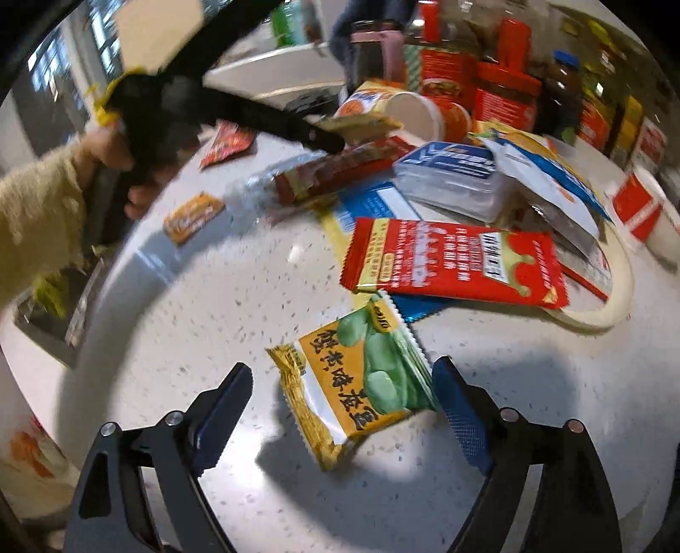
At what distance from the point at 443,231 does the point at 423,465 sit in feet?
0.416

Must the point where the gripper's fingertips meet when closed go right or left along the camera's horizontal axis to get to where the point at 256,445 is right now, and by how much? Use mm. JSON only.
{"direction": "left", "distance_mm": 42}

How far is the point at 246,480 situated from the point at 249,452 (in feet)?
0.050

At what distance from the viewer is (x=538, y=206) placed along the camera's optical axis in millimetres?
125

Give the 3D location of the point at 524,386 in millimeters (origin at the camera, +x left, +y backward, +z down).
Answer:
(-94, -106, 47)

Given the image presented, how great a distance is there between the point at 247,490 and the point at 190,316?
111 millimetres

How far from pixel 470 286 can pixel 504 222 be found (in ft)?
0.233

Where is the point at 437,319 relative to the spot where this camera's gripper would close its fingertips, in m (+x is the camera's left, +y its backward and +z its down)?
(-0.049, -0.003, -0.023)

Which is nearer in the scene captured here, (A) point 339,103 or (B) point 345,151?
(B) point 345,151

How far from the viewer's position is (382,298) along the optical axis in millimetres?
132

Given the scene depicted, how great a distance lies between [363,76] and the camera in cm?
27.9

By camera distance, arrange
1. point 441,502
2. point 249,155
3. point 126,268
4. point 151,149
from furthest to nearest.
point 249,155 → point 126,268 → point 151,149 → point 441,502

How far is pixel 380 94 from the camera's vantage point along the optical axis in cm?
22.5

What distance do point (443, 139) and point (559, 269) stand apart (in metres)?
0.166

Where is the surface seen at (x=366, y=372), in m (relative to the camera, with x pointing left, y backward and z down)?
(-0.010, -0.111, 0.034)

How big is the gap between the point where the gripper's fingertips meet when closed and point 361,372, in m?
0.019

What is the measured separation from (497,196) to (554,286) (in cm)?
6.4

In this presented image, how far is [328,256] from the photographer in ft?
0.531

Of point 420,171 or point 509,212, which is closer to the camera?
point 509,212

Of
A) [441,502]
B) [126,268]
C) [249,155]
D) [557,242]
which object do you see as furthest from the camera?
[249,155]

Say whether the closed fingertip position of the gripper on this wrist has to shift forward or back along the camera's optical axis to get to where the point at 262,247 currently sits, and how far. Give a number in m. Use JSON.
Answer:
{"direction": "forward", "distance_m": 0.044}

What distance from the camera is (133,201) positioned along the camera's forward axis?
131 millimetres

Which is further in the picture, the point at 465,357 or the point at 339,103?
the point at 339,103

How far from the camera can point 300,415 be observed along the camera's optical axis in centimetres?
10.6

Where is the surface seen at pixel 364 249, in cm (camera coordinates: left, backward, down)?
(-1.3, -15.0, -2.6)

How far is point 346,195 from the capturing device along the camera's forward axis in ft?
0.635

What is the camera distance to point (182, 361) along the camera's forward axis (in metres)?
0.132
